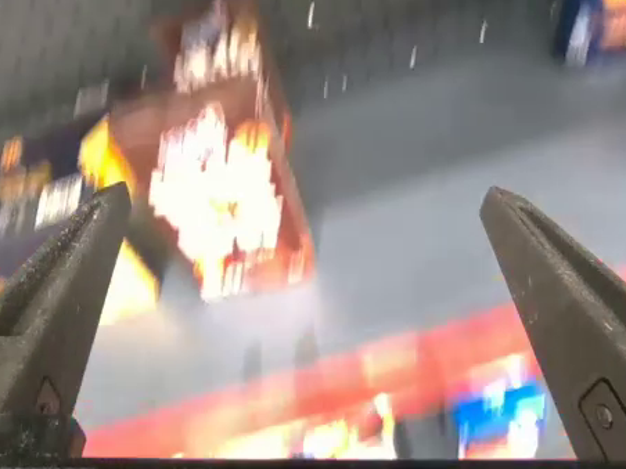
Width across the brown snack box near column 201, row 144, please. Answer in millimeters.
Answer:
About 86 mm
